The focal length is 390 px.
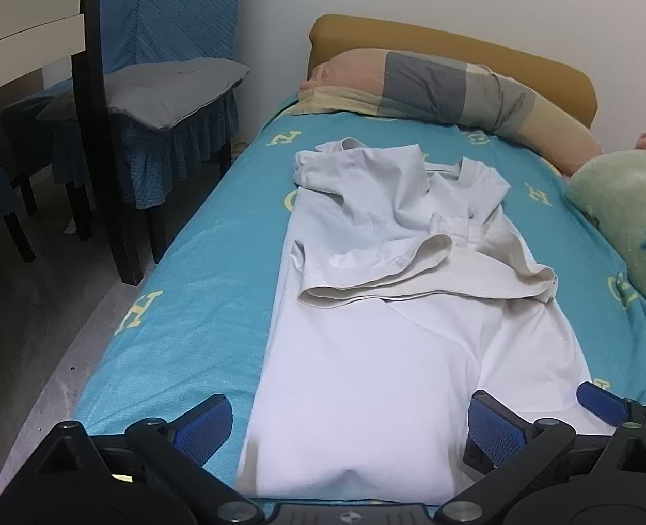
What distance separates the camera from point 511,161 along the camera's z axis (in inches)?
24.07

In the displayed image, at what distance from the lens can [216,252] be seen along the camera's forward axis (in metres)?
0.36

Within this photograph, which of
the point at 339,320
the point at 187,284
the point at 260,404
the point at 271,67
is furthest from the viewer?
the point at 271,67

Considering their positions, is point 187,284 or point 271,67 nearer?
point 187,284

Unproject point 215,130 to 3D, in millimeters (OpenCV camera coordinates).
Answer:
(-292, -360, 976)

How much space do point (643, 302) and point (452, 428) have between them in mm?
390

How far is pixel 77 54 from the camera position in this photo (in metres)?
0.52

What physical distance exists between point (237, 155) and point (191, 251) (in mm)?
953

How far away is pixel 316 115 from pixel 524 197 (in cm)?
38.0

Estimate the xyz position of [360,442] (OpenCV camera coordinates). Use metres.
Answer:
(0.018, 0.091, 0.179)

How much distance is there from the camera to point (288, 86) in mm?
1148

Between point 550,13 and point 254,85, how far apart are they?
95.4 cm

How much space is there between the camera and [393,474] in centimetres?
16.8

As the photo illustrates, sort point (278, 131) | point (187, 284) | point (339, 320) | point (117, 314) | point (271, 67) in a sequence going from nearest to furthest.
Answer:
point (339, 320) < point (187, 284) < point (278, 131) < point (117, 314) < point (271, 67)

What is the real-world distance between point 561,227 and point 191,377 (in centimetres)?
48.8

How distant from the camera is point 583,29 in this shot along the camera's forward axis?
806 mm

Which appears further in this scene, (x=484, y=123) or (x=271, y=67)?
(x=271, y=67)

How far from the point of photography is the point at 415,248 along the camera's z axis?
0.27m

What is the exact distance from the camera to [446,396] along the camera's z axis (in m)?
0.21

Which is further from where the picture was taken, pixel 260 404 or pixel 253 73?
pixel 253 73

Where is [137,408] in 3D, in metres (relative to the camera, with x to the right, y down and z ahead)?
(-0.123, 0.091, 0.218)

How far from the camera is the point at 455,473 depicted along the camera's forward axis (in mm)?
173

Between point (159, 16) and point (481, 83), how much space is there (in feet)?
2.99
